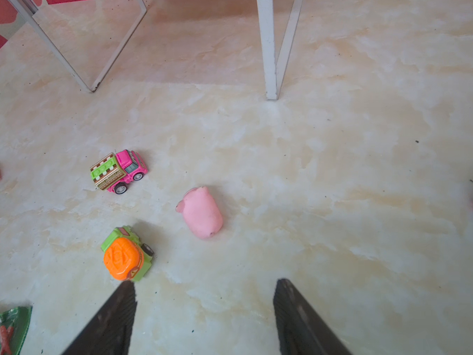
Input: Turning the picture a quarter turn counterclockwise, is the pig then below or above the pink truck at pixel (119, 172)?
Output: above
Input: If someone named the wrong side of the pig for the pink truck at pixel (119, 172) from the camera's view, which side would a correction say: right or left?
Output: left
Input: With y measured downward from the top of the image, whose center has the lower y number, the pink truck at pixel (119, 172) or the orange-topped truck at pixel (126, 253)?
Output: the pink truck
